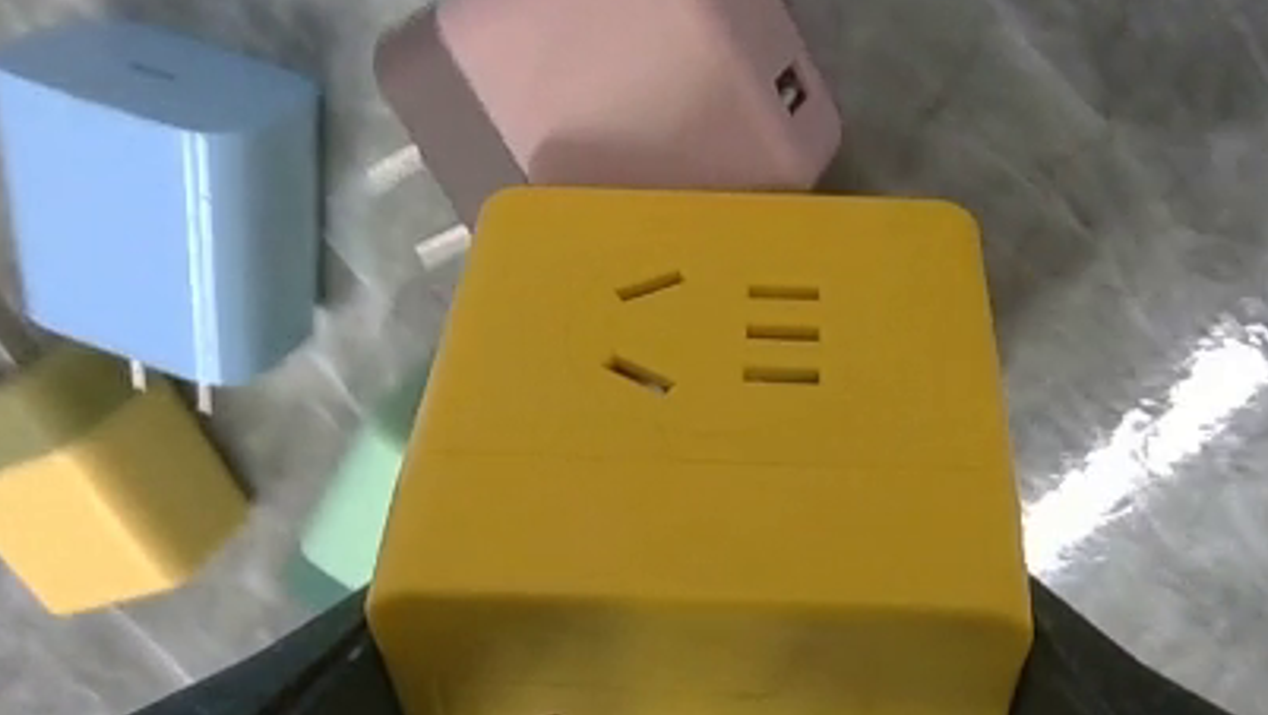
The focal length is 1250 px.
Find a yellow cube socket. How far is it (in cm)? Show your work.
Position in the image: (700, 609)
Opposite edges: (386, 529), (1018, 550)
Apparent size = √((1018 - 386)² + (550 - 529)²) = 632 px
Physical size ≈ 5.7 cm
Distance = focal length × physical size / apparent size = 1250 × 5.7 / 632 = 11.3 cm
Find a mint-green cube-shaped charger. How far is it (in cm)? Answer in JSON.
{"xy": [339, 539], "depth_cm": 19.6}
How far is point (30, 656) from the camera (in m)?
0.286
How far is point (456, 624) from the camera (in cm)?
11.0
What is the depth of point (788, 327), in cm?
12.9
